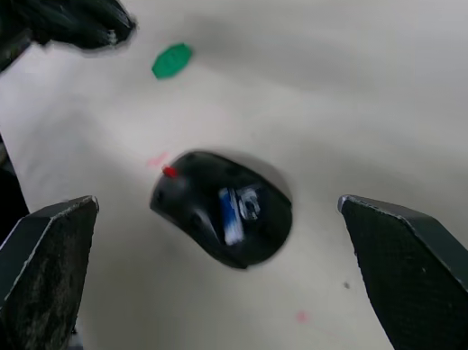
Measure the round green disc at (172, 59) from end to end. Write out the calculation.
True size ≈ 4.5 cm
Endpoints: (154, 75), (189, 46)
Size in the image = sqrt((189 - 154)^2 + (75 - 46)^2) = 45 px
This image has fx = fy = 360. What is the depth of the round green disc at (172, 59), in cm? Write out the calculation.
Distance = focal length * true size / size in the image = 360 * 4.5 / 45 = 36.0 cm
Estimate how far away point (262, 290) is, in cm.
20.6
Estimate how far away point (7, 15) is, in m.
0.199
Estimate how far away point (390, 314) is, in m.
0.078
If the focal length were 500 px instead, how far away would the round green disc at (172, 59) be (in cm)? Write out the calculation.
Distance = focal length * true size / size in the image = 500 * 4.5 / 45 = 50.0 cm
